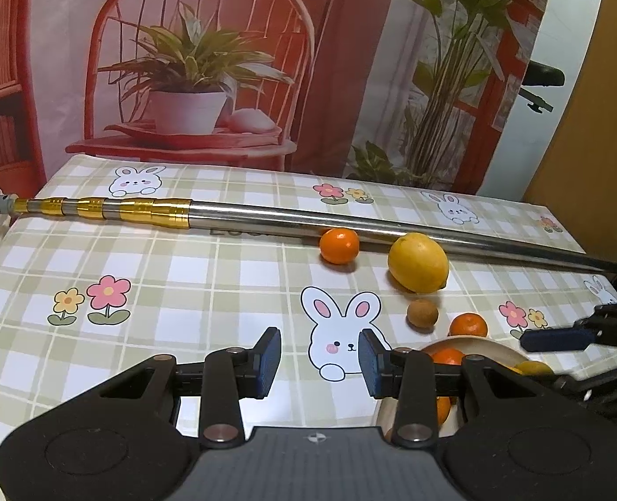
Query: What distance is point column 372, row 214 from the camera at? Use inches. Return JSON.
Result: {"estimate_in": 15.3}
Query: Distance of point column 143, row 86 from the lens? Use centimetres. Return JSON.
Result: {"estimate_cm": 44.9}
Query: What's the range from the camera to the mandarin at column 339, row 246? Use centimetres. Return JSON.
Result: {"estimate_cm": 29.3}
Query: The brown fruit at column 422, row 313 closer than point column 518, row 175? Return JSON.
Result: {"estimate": true}
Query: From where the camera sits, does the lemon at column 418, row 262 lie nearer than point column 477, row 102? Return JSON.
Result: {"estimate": true}
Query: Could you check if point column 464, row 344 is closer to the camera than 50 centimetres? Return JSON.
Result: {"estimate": true}
